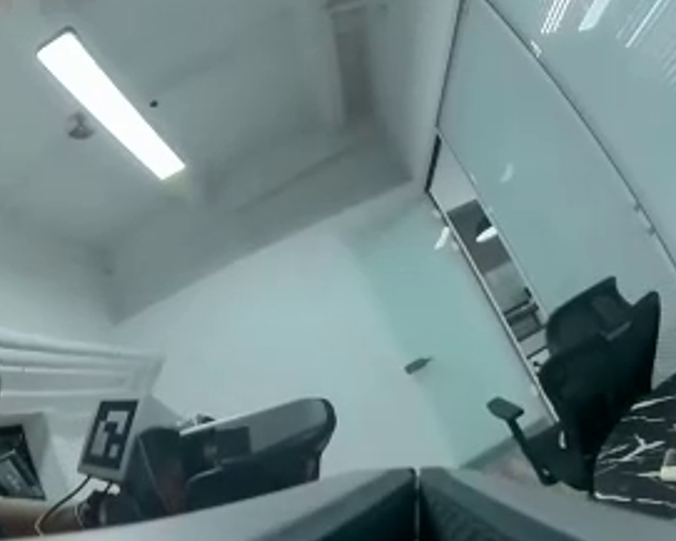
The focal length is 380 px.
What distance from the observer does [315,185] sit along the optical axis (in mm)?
3557

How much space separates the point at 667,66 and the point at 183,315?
11.760ft

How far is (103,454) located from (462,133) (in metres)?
2.308

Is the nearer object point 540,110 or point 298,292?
point 540,110

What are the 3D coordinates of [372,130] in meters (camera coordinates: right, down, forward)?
(0.326, -1.418, 3.684)

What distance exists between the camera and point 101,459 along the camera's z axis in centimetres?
24.6

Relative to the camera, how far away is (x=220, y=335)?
3.211 m

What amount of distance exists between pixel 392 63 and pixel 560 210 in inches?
73.43

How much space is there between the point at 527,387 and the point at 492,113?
84.46 inches

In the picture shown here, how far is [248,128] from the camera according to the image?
3391 mm

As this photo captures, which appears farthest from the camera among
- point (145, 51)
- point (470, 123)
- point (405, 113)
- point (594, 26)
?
point (405, 113)

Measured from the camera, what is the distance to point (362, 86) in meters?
3.415

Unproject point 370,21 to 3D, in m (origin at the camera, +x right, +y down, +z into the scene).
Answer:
(0.195, -1.974, 2.675)

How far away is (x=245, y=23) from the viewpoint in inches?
96.47

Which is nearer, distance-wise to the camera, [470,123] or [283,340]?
[470,123]

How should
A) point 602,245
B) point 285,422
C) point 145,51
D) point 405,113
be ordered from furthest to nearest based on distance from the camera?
point 405,113 > point 145,51 > point 602,245 > point 285,422

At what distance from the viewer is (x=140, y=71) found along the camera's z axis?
2.422m

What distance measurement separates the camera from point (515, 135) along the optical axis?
1.602 metres

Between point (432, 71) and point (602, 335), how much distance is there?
187.7cm

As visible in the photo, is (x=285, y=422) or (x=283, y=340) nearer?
(x=285, y=422)

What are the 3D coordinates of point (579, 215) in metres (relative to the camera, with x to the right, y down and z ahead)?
(1.006, -0.240, 1.364)

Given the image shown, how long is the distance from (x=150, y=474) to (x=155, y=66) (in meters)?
2.965

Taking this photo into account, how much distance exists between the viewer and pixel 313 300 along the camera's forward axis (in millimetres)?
3189
